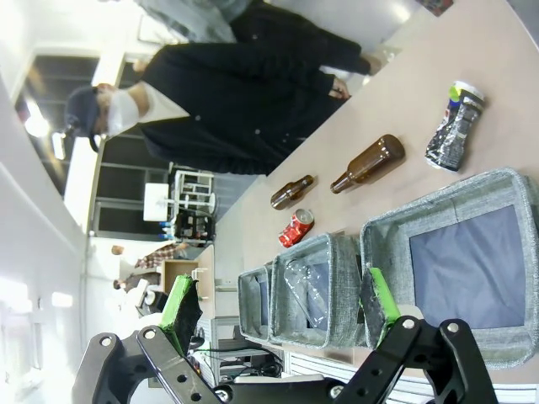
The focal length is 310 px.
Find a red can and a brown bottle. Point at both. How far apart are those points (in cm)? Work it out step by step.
Red can: at (301, 223), depth ≈ 78.1 cm
Brown bottle: at (386, 151), depth ≈ 50.0 cm
Difference across the image ≈ 18.3 cm
Depth difference = 78.1 − 50.0 = 28.1 cm
Straight-line distance = √(difference across the image² + depth difference²) = √(18.3² + 28.1²) = 33.5 cm
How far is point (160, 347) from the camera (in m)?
0.094
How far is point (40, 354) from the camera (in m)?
2.210
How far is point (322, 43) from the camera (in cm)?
137.4
